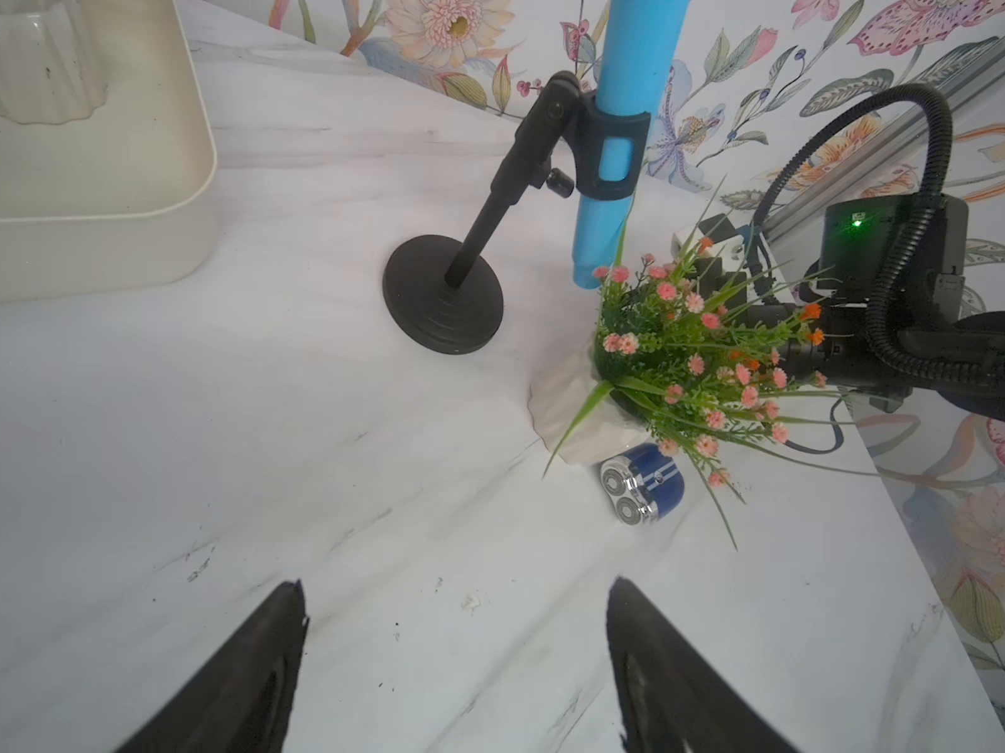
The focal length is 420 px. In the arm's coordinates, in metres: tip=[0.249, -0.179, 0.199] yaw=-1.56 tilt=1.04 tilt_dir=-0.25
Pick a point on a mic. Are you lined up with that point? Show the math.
Mic: at (633, 61)
Where the gripper would land if lowered vertically: (329, 618)
Gap right in the image ≈ 0.078 m
Gap up in the image ≈ 0.215 m
Image right, in the arm's axes = (cos(yaw), sin(yaw)) = (cos(-1.56), sin(-1.56)) = (0.011, -1.000)
Image up, in the arm's axes = (-sin(yaw), cos(yaw)) = (1.000, 0.011)
Move = gap right × image right + gap up × image up = 0.078 × (0.011, -1.000) + 0.215 × (1.000, 0.011) = (0.216, -0.076) m
Target = tip + move = (0.249, -0.179) + (0.216, -0.076) = (0.465, -0.255) m
Distance to move = √(0.216² + (-0.076)²) = 0.229 m
Lined up (within 0.02 m)? 0.229 ≥ 0.02, so no
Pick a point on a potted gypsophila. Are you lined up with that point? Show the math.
Potted gypsophila: at (691, 374)
Where the gripper would land if lowered vertically: (329, 618)
Gap right in the image ≈ 0.171 m
Gap up in the image ≈ 0.115 m
Image right, in the arm's axes = (cos(yaw), sin(yaw)) = (cos(-1.56), sin(-1.56)) = (0.011, -1.000)
Image up, in the arm's axes = (-sin(yaw), cos(yaw)) = (1.000, 0.011)
Move = gap right × image right + gap up × image up = 0.171 × (0.011, -1.000) + 0.115 × (1.000, 0.011) = (0.117, -0.170) m
Target = tip + move = (0.249, -0.179) + (0.117, -0.170) = (0.366, -0.349) m
Distance to move = √(0.117² + (-0.170)²) = 0.206 m
Lined up (within 0.02 m)? 0.206 ≥ 0.02, so no
